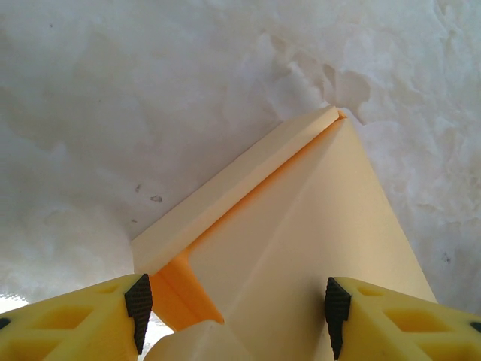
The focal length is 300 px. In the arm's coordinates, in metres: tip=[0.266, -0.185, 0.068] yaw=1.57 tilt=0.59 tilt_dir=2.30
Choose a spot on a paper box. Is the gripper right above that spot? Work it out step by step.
Paper box: at (301, 226)
Where the gripper would land: (238, 290)
Gap right in the picture ≈ 0.019 m
Gap up in the picture ≈ 0.020 m
Picture right, in the arm's axes = (cos(yaw), sin(yaw)) = (cos(1.57), sin(1.57)) = (0.001, 1.000)
Picture up, in the arm's axes = (-sin(yaw), cos(yaw)) = (-1.000, 0.001)
Move = gap right × picture right + gap up × picture up = 0.019 × (0.001, 1.000) + 0.020 × (-1.000, 0.001) = (-0.020, 0.019) m
New position = tip + move = (0.266, -0.185) + (-0.020, 0.019) = (0.246, -0.166) m
Length of the move = √((-0.020)² + 0.019²) = 0.028 m
Lined up (within 0.02 m)? 0.028 ≥ 0.02, so no
